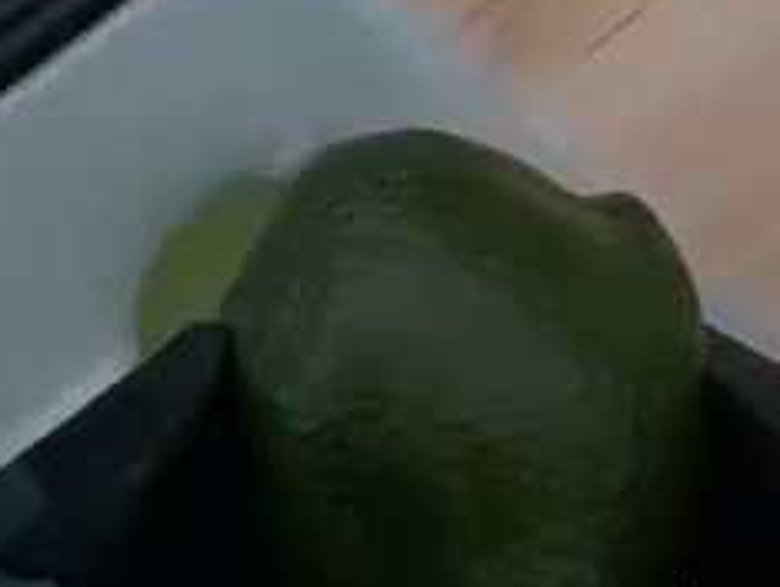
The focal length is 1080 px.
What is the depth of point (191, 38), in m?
0.198
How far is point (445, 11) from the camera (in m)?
0.281
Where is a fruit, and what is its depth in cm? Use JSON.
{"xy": [461, 311], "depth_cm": 8.9}
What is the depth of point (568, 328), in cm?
8.9
